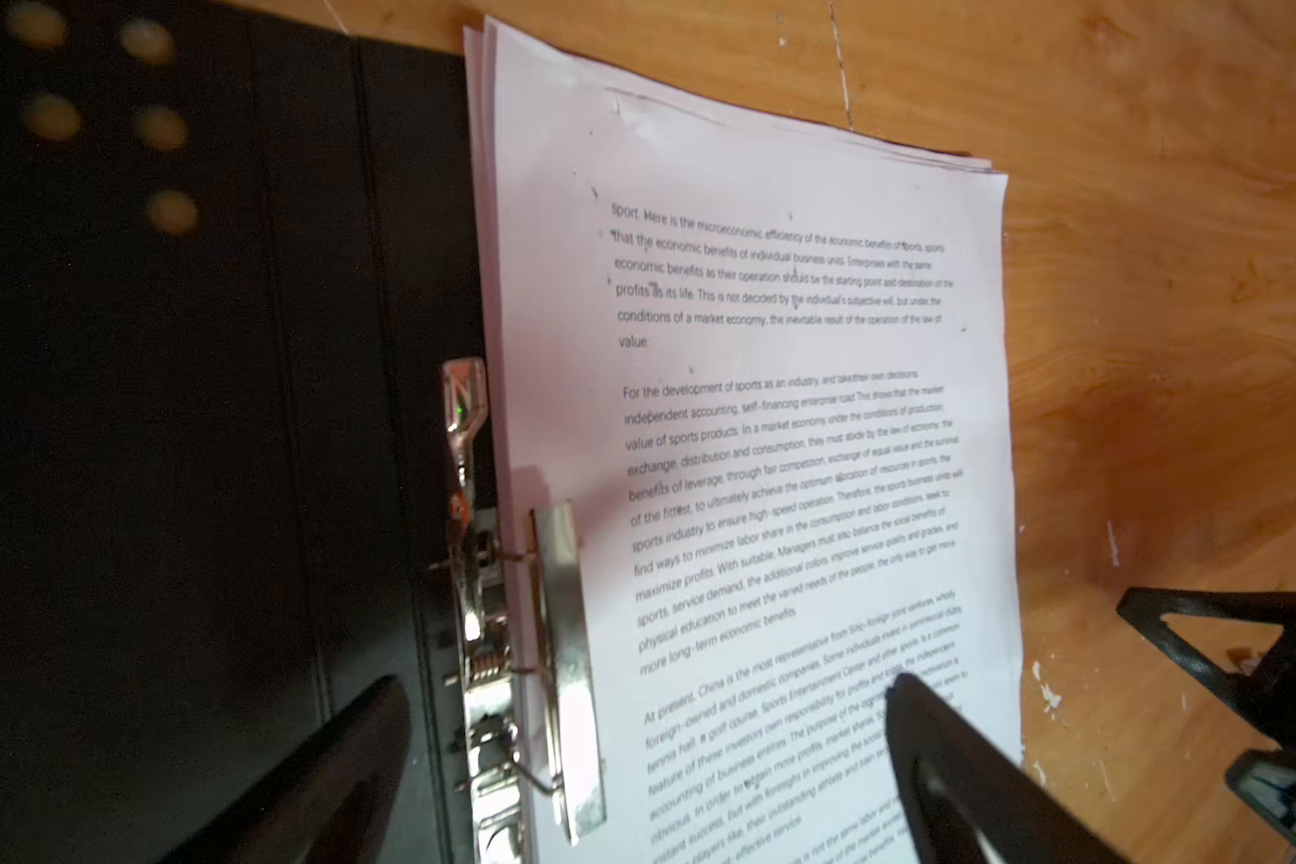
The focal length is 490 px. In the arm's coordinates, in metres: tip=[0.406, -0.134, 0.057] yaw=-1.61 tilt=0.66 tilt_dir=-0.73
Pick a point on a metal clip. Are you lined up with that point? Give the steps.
Metal clip: at (553, 664)
Going straight down, the gripper lands at: (599, 659)
Gap right in the image ≈ -0.011 m
Gap up in the image ≈ 0.001 m
Image right, in the arm's axes = (cos(yaw), sin(yaw)) = (cos(-1.61), sin(-1.61)) = (-0.039, -0.999)
Image up, in the arm's axes = (-sin(yaw), cos(yaw)) = (0.999, -0.039)
Move = gap right · image right + gap up · image up = -0.011 · (-0.039, -0.999) + 0.001 · (0.999, -0.039) = (0.001, 0.011) m
Target = tip + move = (0.406, -0.134) + (0.001, 0.011) = (0.407, -0.123) m
Length of the move = √(0.001² + 0.011²) = 0.011 m
Lined up (within 0.02 m)? 0.011 < 0.02, so yes
